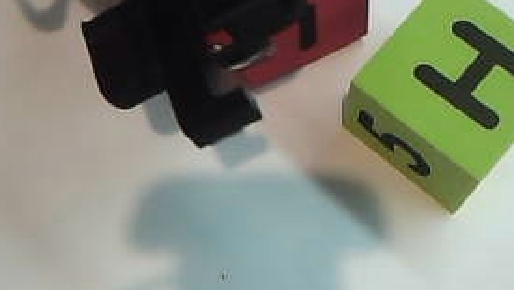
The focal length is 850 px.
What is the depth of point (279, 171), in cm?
31.6
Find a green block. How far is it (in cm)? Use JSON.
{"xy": [460, 77], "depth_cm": 27.1}
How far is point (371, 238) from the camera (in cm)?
30.7
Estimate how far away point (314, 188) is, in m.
0.314
